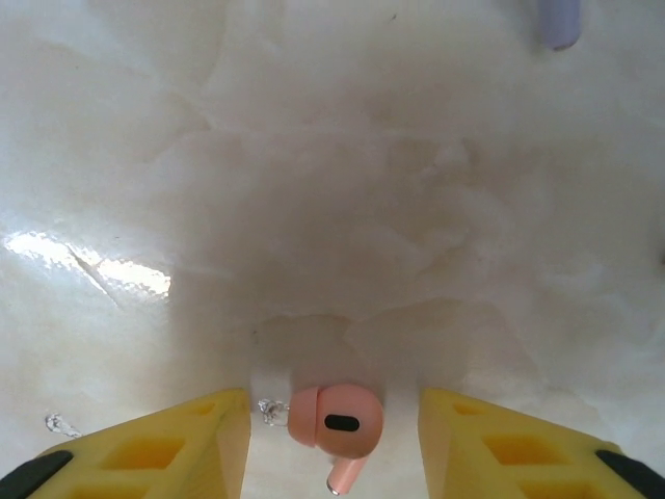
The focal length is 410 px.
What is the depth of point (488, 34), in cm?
7.0
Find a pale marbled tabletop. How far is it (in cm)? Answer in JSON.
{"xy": [343, 157], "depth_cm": 7.6}
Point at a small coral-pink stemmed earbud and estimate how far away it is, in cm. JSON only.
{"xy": [338, 421], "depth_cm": 8.6}
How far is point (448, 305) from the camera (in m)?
0.088
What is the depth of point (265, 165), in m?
0.076
